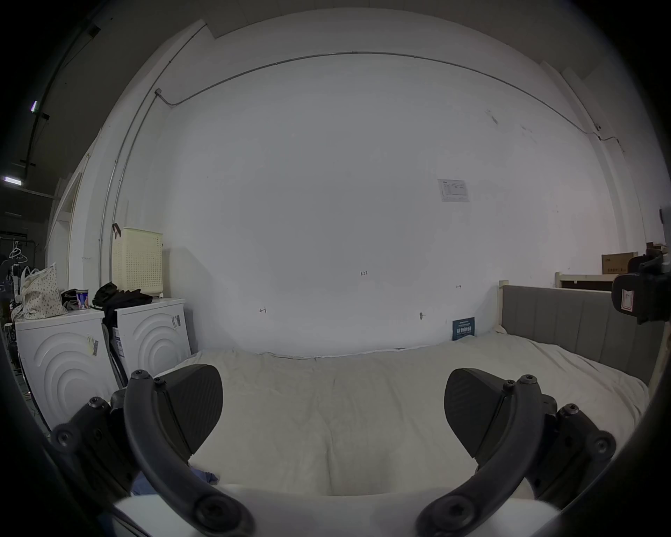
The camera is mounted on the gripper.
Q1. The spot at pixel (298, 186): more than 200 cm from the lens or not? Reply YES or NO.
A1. NO

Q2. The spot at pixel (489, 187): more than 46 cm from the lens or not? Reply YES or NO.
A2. YES

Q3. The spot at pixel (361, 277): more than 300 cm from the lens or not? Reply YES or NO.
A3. NO

